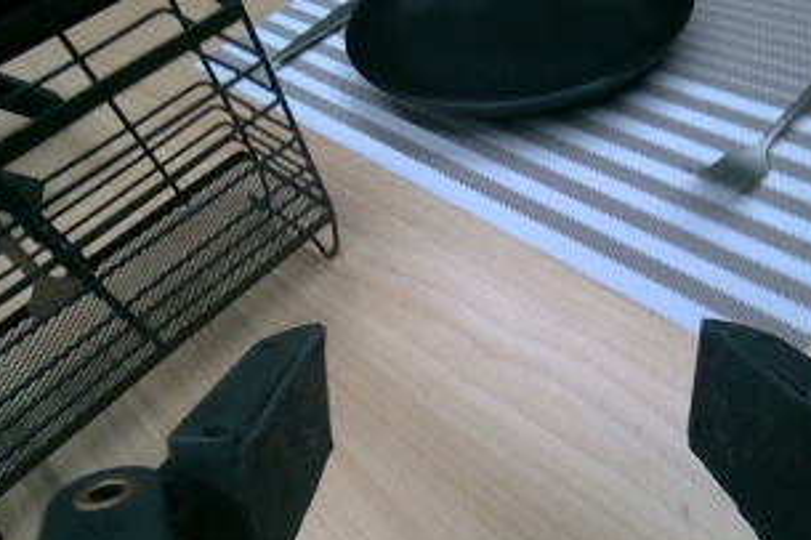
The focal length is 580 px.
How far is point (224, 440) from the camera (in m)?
0.065
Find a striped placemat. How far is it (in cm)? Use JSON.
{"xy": [575, 179], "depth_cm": 29.7}
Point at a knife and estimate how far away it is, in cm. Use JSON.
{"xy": [331, 27], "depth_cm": 42.2}
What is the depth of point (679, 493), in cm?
20.2
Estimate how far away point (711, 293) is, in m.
0.245
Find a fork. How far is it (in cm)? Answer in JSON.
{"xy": [737, 171], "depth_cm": 27.9}
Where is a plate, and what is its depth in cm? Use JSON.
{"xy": [466, 57], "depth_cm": 36.2}
